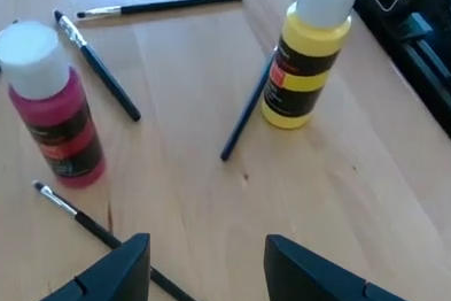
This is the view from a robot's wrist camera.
Q1. Need the left-right offset of the tall pink bottle seen at <45, 90> wrt the fingertips. I need it in cm.
A1. 6.6 cm left.

Q2. How far left/right must the TCP travel to sit in line with the white cap seen at <26, 48>? I need it in cm.
A2. Roughly 7.0 cm left for the white cap seen at <26, 48>.

Q3. What forward advance puts the fingertips level with the white cap seen at <26, 48>? I need it in cm.
A3. I'd say 6.5 cm.

Q4. how far do the fingers have to go forward to get to the tall pink bottle seen at <45, 90>
I need it in cm.
A4. 7.0 cm or so.

Q5. tell me up or down in the wrist image to point at the white cap seen at <26, 48>
A5. Up, in its own frame.

